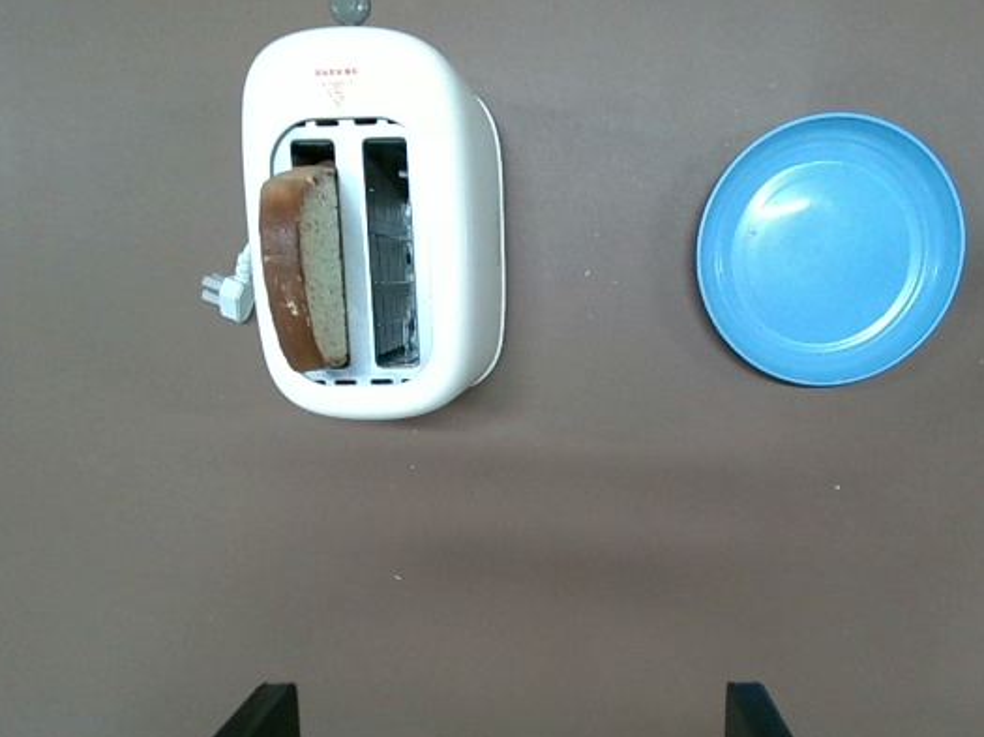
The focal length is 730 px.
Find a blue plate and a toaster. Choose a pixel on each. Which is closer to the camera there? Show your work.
Blue plate: pixel (831, 248), depth: about 55.0 cm
Toaster: pixel (452, 212), depth: about 40.9 cm
Comparison: 40.9 < 55.0
Closer to the camera: toaster
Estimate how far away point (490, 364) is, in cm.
55.5
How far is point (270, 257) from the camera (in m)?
0.344
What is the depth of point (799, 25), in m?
0.525
